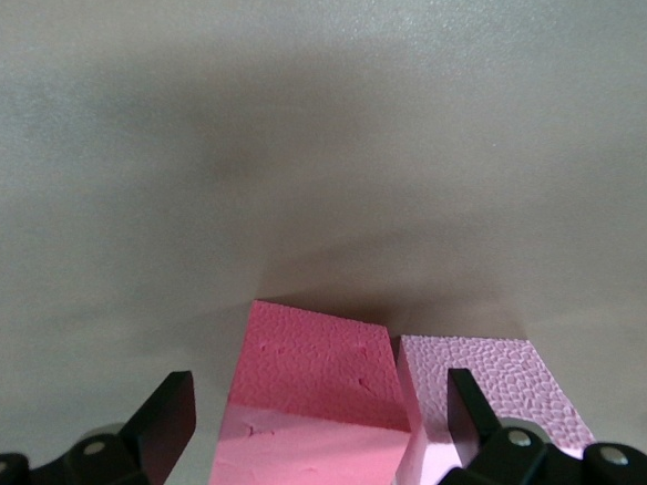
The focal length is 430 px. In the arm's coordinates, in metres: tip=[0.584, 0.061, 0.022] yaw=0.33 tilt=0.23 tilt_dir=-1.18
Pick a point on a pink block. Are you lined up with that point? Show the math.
Pink block: at (316, 413)
Going straight down, the gripper lands at: (321, 376)
Gap right in the image ~ -0.001 m
Gap up in the image ~ 0.010 m (measured parallel to the ground, though from here the point appears below the landing spot)
Image right, in the arm's axes = (cos(yaw), sin(yaw)) = (cos(0.33), sin(0.33)) = (0.946, 0.324)
Image up, in the arm's axes = (-sin(yaw), cos(yaw)) = (-0.324, 0.946)
Move = gap right * image right + gap up * image up = -0.001 * (0.946, 0.324) + 0.010 * (-0.324, 0.946) = (-0.004, 0.009) m
Target = tip + move = (0.584, 0.061) + (-0.004, 0.009) = (0.580, 0.070) m
Length of the move = sqrt((-0.004)**2 + 0.009**2) = 0.010 m
Lined up (within 0.02 m)? 0.010 < 0.02, so yes
